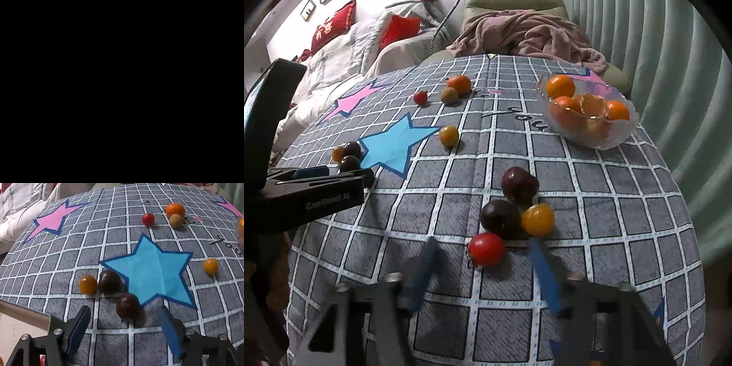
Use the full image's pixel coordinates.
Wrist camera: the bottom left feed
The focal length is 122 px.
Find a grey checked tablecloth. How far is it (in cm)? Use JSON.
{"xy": [114, 353], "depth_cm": 10.4}
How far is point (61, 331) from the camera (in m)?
0.072
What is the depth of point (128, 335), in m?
0.113
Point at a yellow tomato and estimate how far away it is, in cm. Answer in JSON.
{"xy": [88, 284], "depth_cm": 13.4}
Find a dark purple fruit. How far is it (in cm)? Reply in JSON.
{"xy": [128, 306], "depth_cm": 11.1}
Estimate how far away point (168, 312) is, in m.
0.104
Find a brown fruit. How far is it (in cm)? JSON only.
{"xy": [175, 220], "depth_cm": 18.3}
